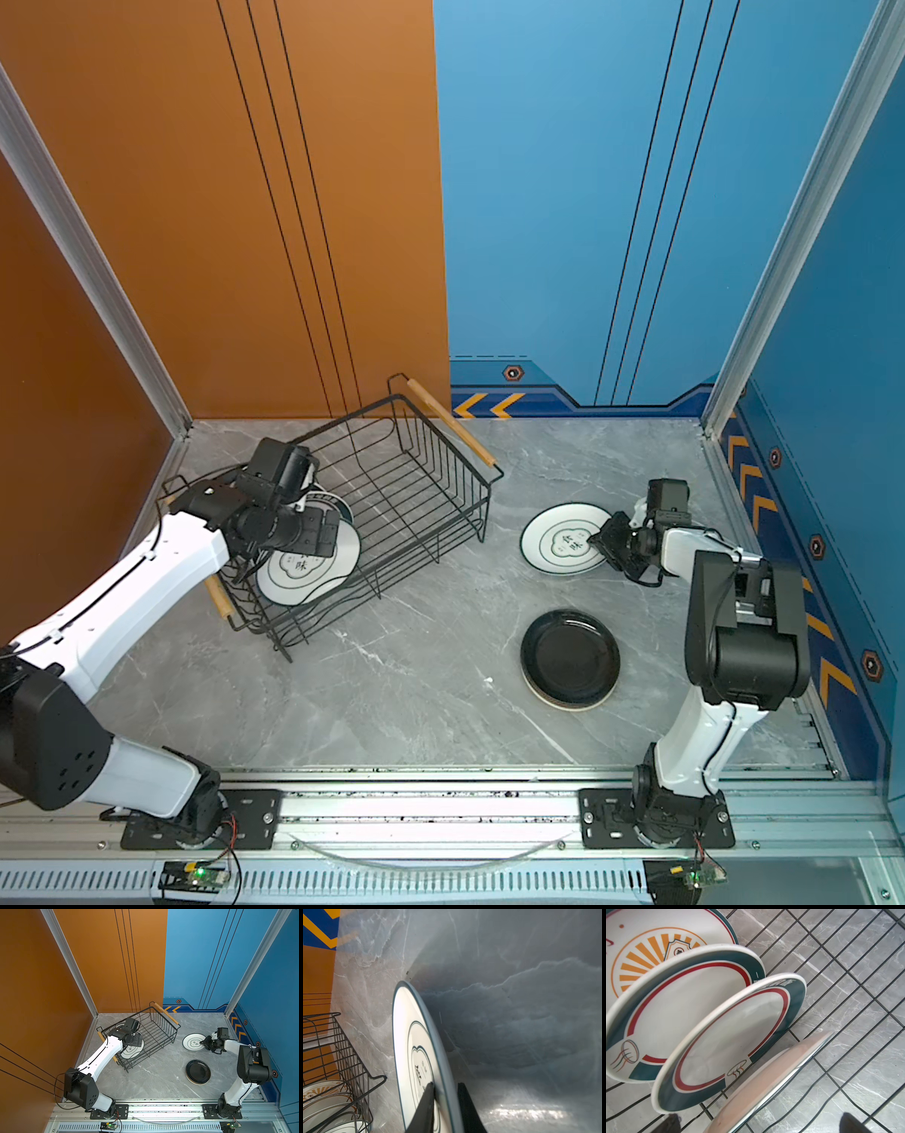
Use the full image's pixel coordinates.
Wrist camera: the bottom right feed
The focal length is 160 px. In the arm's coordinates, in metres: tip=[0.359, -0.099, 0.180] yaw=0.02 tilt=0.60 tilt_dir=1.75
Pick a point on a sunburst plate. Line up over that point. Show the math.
Sunburst plate: at (633, 950)
Spot straight below the gripper: (769, 1077)
Offset right in the image ≈ -0.120 m
Offset up in the image ≈ 0.127 m
Image right, in the arm's axes = (cos(yaw), sin(yaw)) = (cos(0.02), sin(0.02)) = (1.000, 0.020)
Image up, in the arm's axes = (-sin(yaw), cos(yaw)) = (-0.020, 1.000)
Move = offset right × image right + offset up × image up = -0.120 × (1.000, 0.020) + 0.127 × (-0.020, 1.000) = (-0.123, 0.125) m
Target = tip + move = (0.359, -0.099) + (-0.123, 0.125) = (0.236, 0.026) m
Distance to move = √((-0.123)² + 0.125²) = 0.175 m
Lined up already (within 0.02 m)? 0.175 ≥ 0.02, so no
